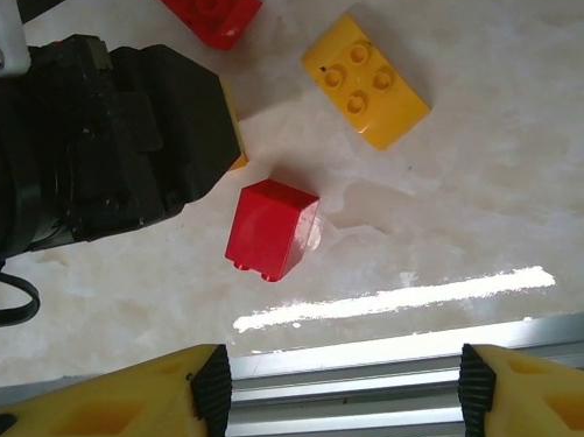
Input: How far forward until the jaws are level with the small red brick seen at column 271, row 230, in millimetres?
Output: 123 millimetres
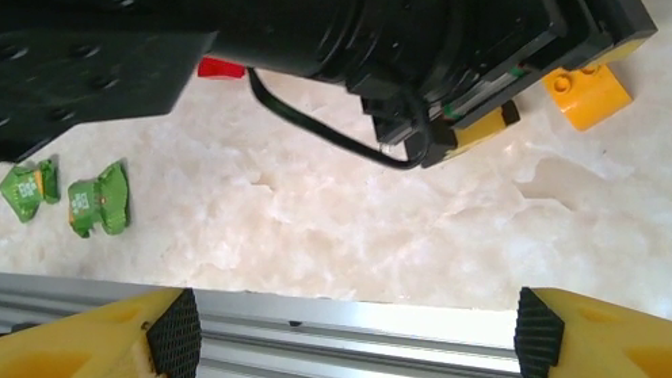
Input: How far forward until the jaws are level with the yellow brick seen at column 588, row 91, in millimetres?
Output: 183 millimetres
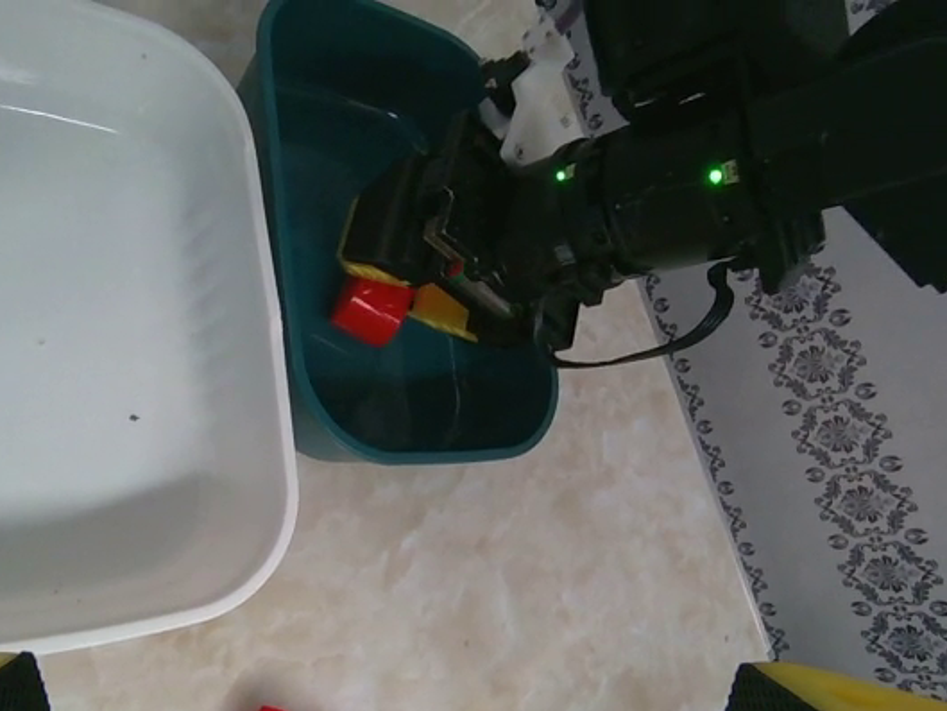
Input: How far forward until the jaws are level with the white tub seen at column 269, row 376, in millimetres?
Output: 211 millimetres
